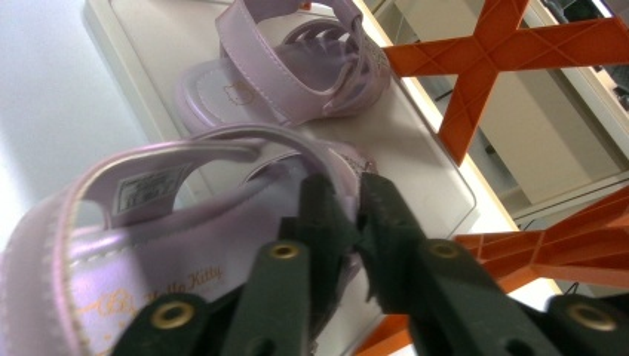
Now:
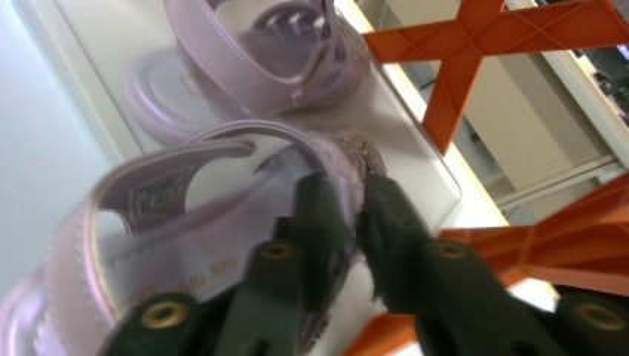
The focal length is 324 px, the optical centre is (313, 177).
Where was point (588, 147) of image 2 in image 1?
[607, 162]
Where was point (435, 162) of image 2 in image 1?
[451, 171]
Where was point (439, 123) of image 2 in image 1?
[455, 135]
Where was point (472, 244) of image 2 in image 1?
[484, 247]
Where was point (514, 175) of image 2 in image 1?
[529, 189]
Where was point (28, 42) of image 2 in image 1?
[96, 55]
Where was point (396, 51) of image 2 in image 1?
[415, 65]
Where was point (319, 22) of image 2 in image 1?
[344, 38]
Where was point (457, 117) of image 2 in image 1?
[473, 129]
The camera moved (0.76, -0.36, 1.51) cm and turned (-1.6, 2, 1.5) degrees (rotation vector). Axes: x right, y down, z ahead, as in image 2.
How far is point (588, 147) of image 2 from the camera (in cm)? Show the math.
Same point in image 1: (607, 162)
Lens distortion: small
Corrected for the turn = (607, 162) rotated by (1.6, -2, -1.5) degrees = (587, 146)
Parallax in x = 587 - 588 = -1 px, too small to triangulate
Depth by eye ≈ 121.2 cm
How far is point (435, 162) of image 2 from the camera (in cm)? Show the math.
Same point in image 1: (451, 171)
Lens distortion: small
Corrected for the turn = (451, 171) rotated by (1.6, -2, -1.5) degrees = (438, 159)
Parallax in x = 438 - 435 = 3 px, too small to triangulate
Depth by eye ≈ 29.5 cm
